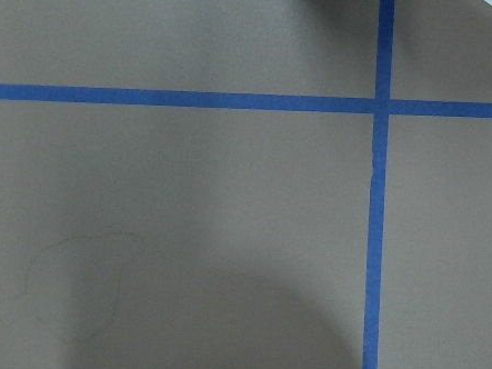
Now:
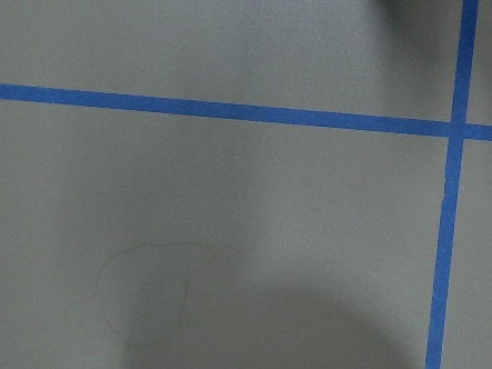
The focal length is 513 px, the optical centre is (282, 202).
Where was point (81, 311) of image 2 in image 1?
[12, 308]
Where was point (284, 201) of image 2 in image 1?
[215, 185]
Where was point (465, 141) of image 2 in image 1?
[391, 117]
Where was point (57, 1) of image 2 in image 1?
out of view
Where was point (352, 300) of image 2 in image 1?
[288, 281]
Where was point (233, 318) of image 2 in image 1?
[169, 306]
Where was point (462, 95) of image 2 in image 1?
[385, 71]
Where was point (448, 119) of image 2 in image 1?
[372, 96]
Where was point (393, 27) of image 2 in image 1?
[314, 6]
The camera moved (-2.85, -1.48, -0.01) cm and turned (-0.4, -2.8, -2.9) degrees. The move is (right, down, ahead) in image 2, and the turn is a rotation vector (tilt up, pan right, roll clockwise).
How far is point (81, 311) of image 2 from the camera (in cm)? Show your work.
Match in image 1: (12, 308)
Lens distortion: small
Corrected for the turn = (12, 308) rotated by (0.4, 2.8, 2.9) degrees = (39, 289)
Disparity in x = 39 − 81 = -42 px
Pixels from centre = 39 − 282 = -243 px
Depth = (focal length × move right − pixels from centre × move ahead) / disparity = (513 × (-2.85) − (-243) × (-0.01)) / (-42) = (-1462.05 − 2.43) / (-42) = -1464.48 / (-42) = 34.9 cm
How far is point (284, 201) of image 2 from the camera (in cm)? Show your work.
Match in image 1: (215, 185)
Lens distortion: small
Corrected for the turn = (215, 185) rotated by (0.4, 2.8, 2.9) degrees = (241, 179)
Disparity in x = 241 − 284 = -43 px
Pixels from centre = 241 − 282 = -41 px
Depth = (focal length × move right − pixels from centre × move ahead) / disparity = (513 × (-2.85) − (-41) × (-0.01)) / (-43) = (-1462.05 − 0.41) / (-43) = -1462.46 / (-43) = 34.0 cm
